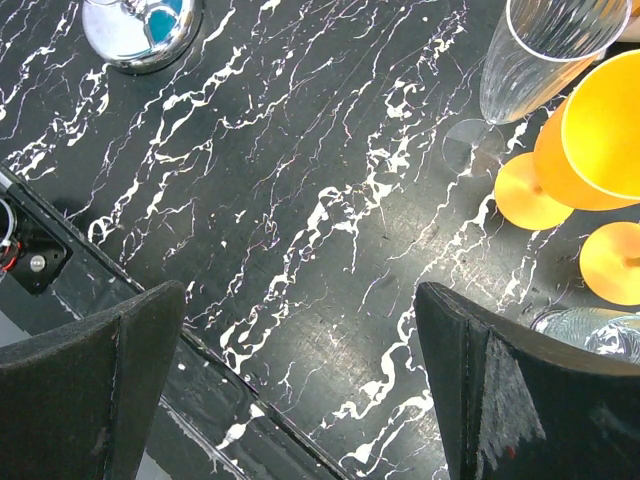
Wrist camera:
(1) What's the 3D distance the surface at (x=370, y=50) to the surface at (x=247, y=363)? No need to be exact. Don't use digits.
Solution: Fourteen inches.
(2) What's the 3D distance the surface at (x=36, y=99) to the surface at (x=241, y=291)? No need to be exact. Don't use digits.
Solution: Fourteen inches.
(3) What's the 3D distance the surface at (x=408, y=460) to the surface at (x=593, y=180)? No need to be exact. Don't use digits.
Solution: Eleven inches.
